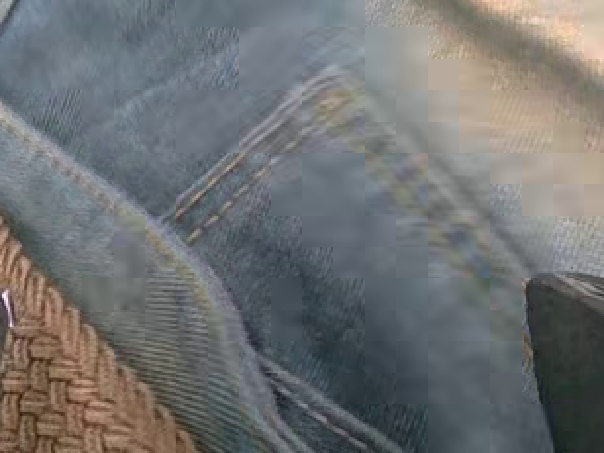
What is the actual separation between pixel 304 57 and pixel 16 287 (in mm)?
62

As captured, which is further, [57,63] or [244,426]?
[57,63]

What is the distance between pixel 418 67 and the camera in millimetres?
128

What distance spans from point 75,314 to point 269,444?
0.036 meters

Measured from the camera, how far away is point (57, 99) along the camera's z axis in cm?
15.2

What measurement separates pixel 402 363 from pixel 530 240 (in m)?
0.026

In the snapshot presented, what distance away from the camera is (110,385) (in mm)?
108

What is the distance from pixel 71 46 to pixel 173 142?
3.3 centimetres

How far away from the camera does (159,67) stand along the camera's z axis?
0.146 metres

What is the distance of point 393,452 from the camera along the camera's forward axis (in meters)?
0.109

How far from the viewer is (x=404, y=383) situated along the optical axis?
113 mm

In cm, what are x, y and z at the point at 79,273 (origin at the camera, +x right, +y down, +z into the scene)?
(-3.7, 0.8, 12.4)

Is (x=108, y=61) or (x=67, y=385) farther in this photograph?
(x=108, y=61)

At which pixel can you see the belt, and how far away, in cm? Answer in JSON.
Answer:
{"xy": [65, 446], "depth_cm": 10.4}

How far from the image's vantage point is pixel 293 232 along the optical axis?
126 mm

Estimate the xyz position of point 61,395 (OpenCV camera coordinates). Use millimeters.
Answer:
(-35, 24, 107)

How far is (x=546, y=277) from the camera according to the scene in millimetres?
97
